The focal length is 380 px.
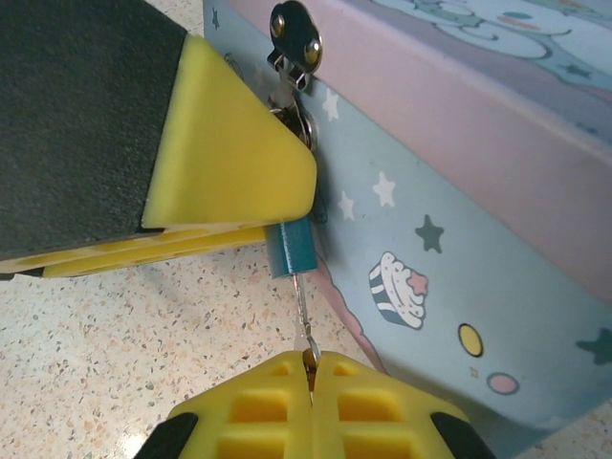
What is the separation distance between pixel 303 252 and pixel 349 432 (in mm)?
39

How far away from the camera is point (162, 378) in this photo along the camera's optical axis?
178 mm

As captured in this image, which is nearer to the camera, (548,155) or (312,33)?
(548,155)

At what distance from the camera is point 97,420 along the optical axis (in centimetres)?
17.4

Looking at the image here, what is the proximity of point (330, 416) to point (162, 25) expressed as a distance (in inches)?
2.82

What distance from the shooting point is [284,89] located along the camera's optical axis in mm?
91

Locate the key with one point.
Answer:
(304, 306)

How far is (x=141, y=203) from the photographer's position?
0.197 ft

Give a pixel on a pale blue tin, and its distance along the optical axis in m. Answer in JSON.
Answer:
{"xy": [459, 191], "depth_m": 0.058}

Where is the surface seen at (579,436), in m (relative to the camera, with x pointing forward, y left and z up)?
(0.133, -0.098, -0.073)

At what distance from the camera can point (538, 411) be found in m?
0.06

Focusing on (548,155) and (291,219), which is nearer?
(548,155)

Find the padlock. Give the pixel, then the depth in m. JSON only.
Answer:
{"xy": [290, 249], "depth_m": 0.085}

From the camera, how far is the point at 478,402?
0.241 feet

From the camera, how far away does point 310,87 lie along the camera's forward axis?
83 mm

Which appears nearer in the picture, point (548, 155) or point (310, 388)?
point (548, 155)

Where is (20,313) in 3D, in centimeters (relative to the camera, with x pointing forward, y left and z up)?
(21.5, 16.7, -4.6)

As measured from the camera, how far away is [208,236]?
0.301 ft

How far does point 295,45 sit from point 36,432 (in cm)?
21.0
